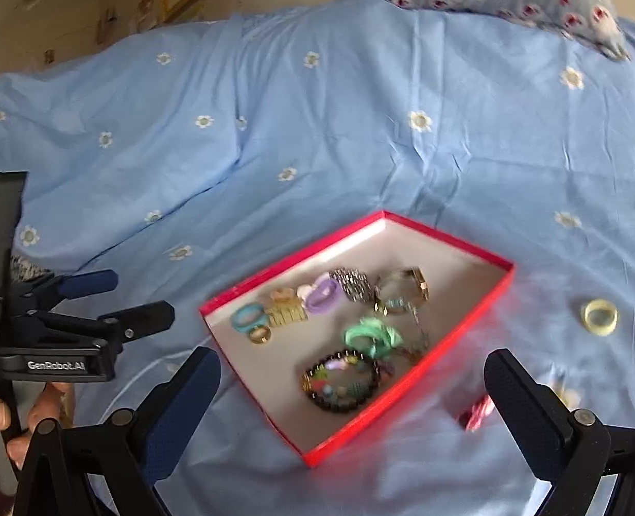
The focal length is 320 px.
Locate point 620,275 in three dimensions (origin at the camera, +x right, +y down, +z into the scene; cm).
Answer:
(35.4, 2.1, 24.4)

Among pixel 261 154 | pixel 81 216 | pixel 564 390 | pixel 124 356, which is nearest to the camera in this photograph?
pixel 564 390

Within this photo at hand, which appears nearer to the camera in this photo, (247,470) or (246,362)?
(247,470)

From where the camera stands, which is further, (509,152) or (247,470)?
(509,152)

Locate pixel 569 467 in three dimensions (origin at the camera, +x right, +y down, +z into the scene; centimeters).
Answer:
(5.2, 4.6, 4.0)

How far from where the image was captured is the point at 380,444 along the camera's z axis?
0.195 meters

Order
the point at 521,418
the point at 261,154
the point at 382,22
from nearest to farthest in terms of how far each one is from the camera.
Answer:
the point at 521,418
the point at 382,22
the point at 261,154

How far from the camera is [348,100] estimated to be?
2.065 feet

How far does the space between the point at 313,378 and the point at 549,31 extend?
70.8 cm

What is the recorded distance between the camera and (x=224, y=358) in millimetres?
302

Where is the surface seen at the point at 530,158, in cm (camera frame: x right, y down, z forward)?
(36.6, -17.6, 44.0)

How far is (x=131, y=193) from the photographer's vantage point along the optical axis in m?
0.675

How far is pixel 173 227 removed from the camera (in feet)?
2.156

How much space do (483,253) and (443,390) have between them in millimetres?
180

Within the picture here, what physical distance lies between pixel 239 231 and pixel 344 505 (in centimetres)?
47.7

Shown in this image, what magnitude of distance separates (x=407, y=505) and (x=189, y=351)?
10.17 inches

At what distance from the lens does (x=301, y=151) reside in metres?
0.727

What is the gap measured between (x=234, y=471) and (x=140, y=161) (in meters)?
0.778

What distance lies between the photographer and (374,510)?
0.149 m

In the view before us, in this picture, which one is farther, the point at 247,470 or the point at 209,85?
the point at 209,85

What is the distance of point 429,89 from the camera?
1.741 feet

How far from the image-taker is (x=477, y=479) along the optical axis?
148 millimetres

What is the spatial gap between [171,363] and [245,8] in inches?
51.78
